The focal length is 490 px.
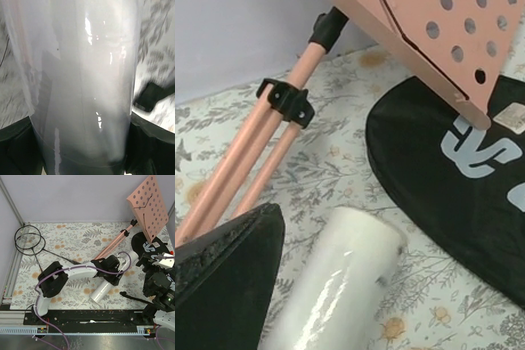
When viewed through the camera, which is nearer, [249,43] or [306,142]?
[306,142]

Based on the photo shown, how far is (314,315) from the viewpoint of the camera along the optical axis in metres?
0.37

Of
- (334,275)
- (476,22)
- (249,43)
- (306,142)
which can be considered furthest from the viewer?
(249,43)

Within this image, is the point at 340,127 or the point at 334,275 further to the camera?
the point at 340,127

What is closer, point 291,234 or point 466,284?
point 466,284

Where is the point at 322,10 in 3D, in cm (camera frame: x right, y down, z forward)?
(-3.7, -23.3, 70.2)

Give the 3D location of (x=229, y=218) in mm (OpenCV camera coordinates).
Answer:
(-119, 43, 528)

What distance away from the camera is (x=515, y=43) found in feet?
2.17

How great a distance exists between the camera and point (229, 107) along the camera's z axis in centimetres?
70.9

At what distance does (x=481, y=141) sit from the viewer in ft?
1.83

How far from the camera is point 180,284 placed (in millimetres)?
96

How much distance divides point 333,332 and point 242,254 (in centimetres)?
26.4

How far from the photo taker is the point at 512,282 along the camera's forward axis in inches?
16.90

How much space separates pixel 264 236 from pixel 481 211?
1.254 ft

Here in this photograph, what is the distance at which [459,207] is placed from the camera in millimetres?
501

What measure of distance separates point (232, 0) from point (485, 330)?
51.6 cm

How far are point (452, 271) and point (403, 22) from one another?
0.26 m

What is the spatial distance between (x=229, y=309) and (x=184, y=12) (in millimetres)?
626

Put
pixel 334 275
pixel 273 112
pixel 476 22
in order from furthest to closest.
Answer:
pixel 476 22 → pixel 273 112 → pixel 334 275

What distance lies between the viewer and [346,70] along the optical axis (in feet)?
2.32

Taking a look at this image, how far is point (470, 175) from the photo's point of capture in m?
0.53

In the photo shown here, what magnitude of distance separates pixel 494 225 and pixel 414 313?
0.374ft

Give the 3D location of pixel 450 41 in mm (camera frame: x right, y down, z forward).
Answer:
(115, -153, 548)
